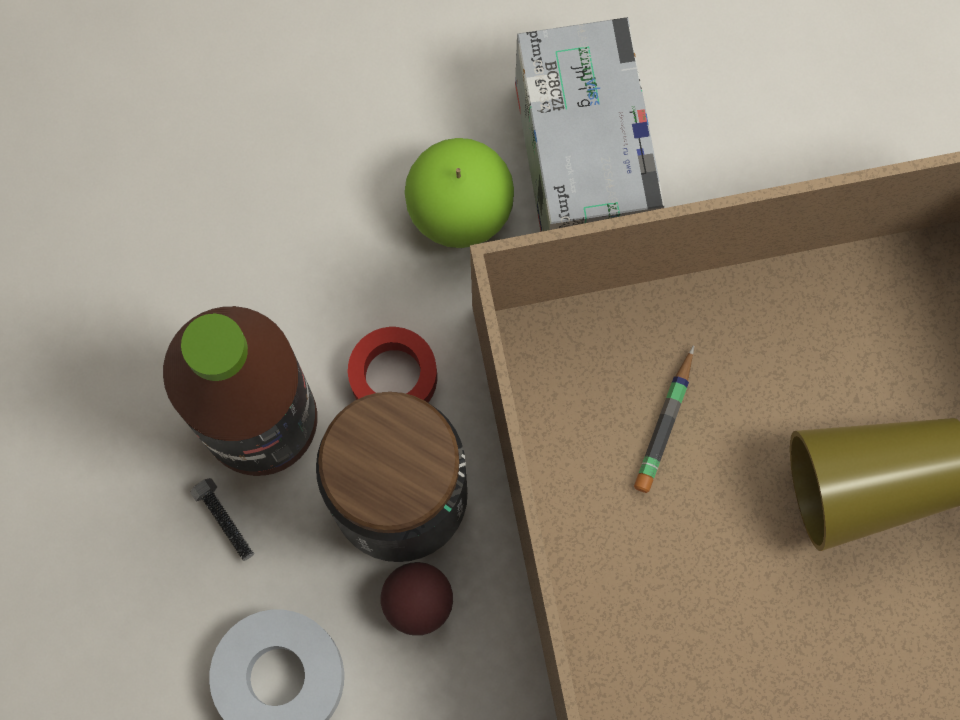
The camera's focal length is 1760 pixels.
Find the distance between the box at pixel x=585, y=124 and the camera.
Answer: 96.7cm
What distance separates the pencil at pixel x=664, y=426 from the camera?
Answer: 99.3cm
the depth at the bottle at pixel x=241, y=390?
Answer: 86.1cm
